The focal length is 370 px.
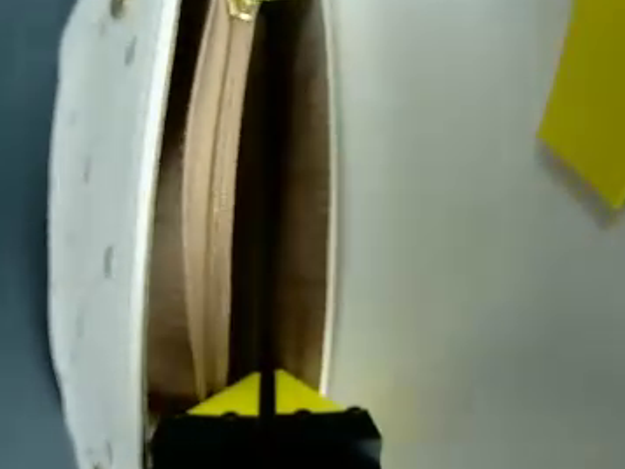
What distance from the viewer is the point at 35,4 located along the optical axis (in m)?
0.119

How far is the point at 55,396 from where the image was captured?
143mm

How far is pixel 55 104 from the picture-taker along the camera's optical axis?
13.6cm

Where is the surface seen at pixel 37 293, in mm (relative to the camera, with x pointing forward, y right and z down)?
(138, -127, 28)

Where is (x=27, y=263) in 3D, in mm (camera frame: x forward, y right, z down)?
(134, -130, 14)

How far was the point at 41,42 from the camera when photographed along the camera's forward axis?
12.6 centimetres

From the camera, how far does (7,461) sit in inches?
4.64

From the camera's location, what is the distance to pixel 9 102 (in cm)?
12.0

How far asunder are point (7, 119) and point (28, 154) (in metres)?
0.021

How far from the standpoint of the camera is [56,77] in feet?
0.444

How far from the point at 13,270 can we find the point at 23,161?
0.167 feet

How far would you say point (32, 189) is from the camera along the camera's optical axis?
134 millimetres

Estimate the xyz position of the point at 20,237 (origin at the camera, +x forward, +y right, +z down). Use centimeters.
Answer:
(13.1, -13.2, 0.1)

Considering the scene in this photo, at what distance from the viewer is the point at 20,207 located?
130 millimetres
